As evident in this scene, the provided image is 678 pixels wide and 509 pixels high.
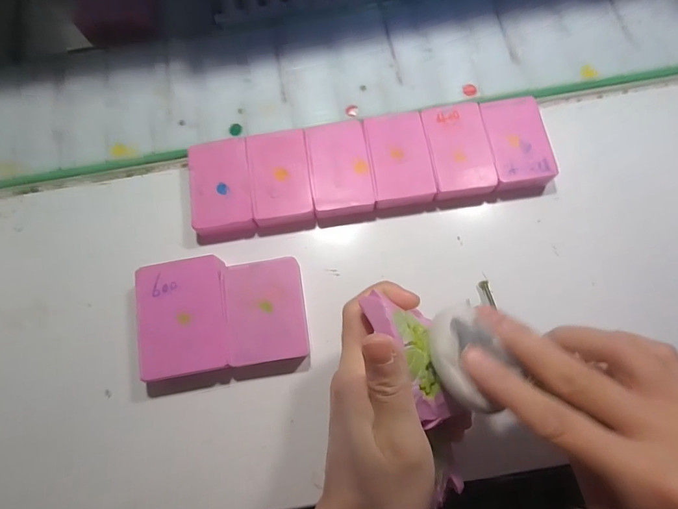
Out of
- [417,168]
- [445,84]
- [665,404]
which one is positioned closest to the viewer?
[665,404]

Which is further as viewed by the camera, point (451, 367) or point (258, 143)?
point (258, 143)

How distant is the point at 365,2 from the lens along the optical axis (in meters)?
0.343

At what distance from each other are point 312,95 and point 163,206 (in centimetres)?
14.9

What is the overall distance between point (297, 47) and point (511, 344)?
0.289 metres

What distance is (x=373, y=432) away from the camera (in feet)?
0.562

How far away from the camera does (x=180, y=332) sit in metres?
0.258

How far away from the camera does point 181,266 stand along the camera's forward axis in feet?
0.880

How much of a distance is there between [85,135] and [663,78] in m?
0.471

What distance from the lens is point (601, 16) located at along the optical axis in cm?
32.4

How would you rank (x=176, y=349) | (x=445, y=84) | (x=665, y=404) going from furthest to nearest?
(x=445, y=84), (x=176, y=349), (x=665, y=404)

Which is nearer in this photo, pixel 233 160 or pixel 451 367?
pixel 451 367

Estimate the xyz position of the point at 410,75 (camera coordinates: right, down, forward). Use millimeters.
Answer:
(58, -147, 317)

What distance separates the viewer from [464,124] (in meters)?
0.293

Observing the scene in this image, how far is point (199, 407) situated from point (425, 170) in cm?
23.2

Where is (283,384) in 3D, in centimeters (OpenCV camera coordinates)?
(-3.8, 8.9, 26.3)

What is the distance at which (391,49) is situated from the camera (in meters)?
0.322

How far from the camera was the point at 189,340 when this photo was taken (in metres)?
0.257

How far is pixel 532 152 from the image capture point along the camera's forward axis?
0.285 m

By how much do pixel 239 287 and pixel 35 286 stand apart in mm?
163

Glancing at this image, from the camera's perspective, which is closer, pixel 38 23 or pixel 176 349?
pixel 176 349

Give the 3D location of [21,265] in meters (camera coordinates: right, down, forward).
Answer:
(-0.244, 0.008, 0.296)

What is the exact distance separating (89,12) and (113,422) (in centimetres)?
34.6
